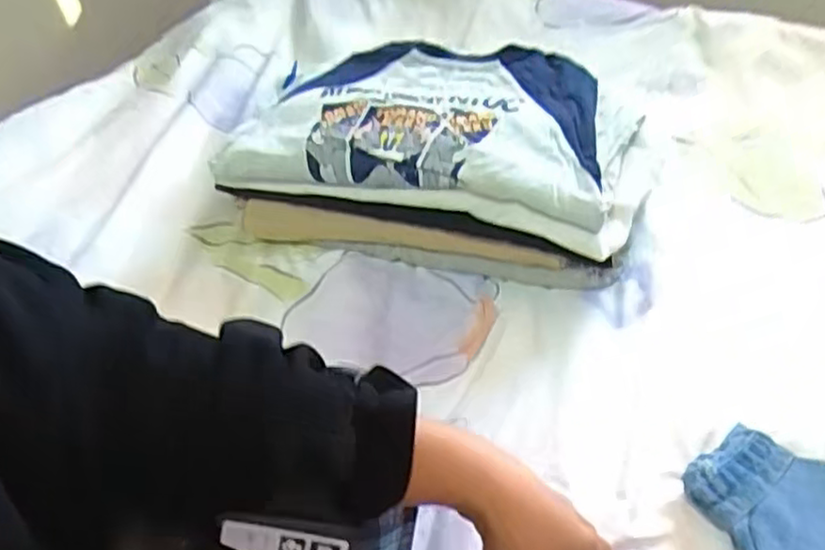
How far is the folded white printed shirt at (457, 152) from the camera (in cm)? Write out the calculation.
Endpoints: (238, 129), (640, 206)
Actual size ≈ 40.3 cm
Size in the image = √((640 - 238)² + (206 - 129)²) = 409 px
Focal length ≈ 690 px
Depth = focal length · actual size / size in the image = 690 · 40.3 / 409 = 68.0 cm
